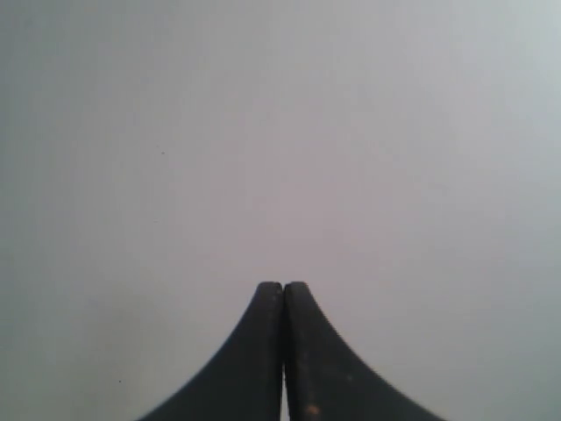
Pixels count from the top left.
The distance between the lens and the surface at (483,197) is 0.692 m.
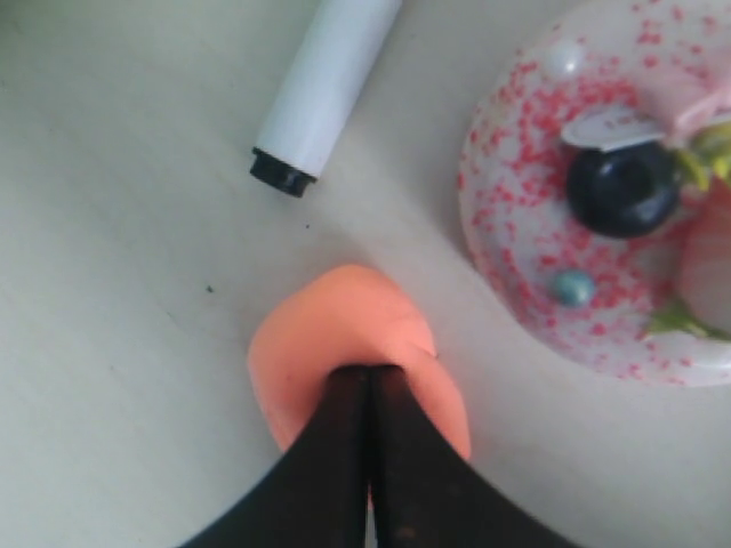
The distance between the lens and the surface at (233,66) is 0.127 m.
